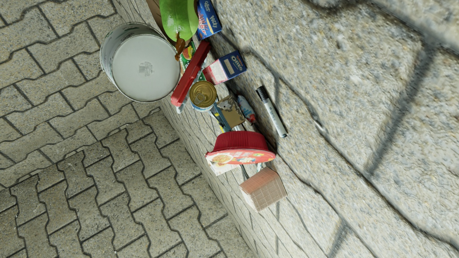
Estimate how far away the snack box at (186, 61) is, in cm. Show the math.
Opposite edges: (193, 41), (193, 81)
True span ≈ 14.4 cm
Span in the image = 81 - 41 = 40 px
Focal length ≈ 330 px
Depth = focal length · true span / span in the image = 330 · 14.4 / 40 = 118.8 cm
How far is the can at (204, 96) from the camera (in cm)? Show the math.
Opposite edges: (203, 80), (203, 112)
True span ≈ 9.1 cm
Span in the image = 112 - 80 = 32 px
Depth = focal length · true span / span in the image = 330 · 9.1 / 32 = 93.8 cm
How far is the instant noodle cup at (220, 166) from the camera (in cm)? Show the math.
Opposite edges: (215, 175), (238, 165)
True span ≈ 9.9 cm
Span in the image = √((238 - 215)² + (175 - 165)²) = 25 px
Depth = focal length · true span / span in the image = 330 · 9.9 / 25 = 130.7 cm
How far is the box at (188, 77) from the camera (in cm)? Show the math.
Opposite edges: (206, 40), (175, 106)
True span ≈ 21.4 cm
Span in the image = √((206 - 175)² + (106 - 40)²) = 73 px
Depth = focal length · true span / span in the image = 330 · 21.4 / 73 = 96.7 cm
